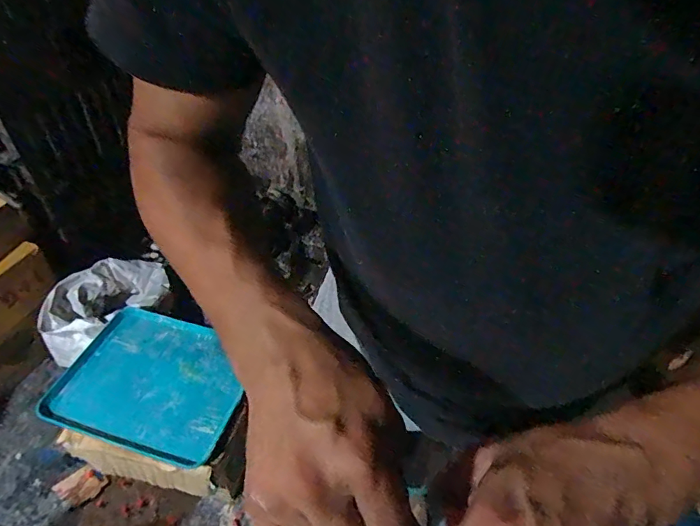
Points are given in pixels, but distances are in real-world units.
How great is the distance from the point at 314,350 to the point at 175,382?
1040mm

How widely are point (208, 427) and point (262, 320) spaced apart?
2.991ft

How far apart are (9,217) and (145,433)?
742 millimetres

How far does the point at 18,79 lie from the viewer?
45.30 inches

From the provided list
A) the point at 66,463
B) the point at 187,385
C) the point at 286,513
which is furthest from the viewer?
the point at 66,463

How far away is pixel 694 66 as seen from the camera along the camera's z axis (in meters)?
0.324

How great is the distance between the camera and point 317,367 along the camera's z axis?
9.26 inches

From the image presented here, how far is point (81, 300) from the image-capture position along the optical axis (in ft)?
4.538

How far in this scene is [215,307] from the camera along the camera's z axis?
0.293 meters

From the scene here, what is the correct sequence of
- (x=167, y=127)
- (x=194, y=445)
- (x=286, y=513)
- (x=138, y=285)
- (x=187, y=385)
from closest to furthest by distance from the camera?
(x=286, y=513) → (x=167, y=127) → (x=194, y=445) → (x=187, y=385) → (x=138, y=285)

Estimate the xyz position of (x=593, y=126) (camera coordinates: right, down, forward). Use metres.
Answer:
(0.197, -0.111, 0.362)

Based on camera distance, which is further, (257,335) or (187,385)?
(187,385)

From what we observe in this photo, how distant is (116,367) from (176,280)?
364mm

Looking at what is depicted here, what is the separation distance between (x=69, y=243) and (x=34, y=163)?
301 mm

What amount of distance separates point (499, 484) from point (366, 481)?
0.075 metres

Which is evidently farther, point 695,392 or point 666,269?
point 666,269

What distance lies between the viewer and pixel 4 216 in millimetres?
1254

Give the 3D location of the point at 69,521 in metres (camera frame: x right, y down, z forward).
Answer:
(-0.720, 0.662, 1.147)

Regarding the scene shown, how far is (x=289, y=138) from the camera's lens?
0.773m

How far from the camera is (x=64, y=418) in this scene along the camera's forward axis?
1.068m

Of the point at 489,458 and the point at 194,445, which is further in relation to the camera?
the point at 194,445

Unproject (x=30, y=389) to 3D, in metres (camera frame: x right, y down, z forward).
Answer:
(-1.049, 0.416, 1.472)

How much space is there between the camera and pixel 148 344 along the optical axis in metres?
1.231
